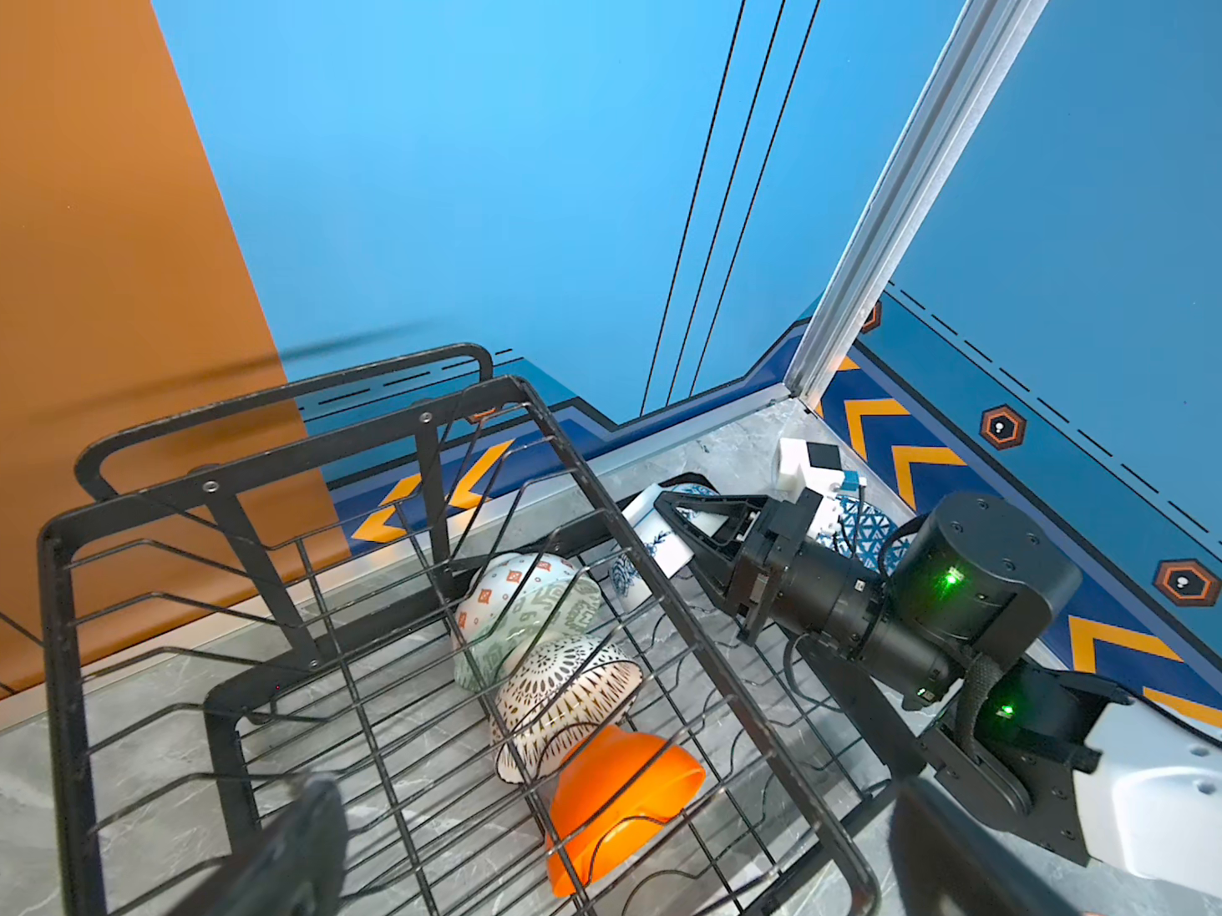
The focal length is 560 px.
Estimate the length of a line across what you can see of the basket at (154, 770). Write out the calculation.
Real size ≈ 46.5 cm
Edge pixels: (47, 673), (808, 671)
Size in the image = √((808 - 47)² + (673 - 671)²) = 761 px
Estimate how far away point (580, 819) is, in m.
0.345
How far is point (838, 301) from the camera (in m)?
0.672
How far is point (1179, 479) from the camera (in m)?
0.486
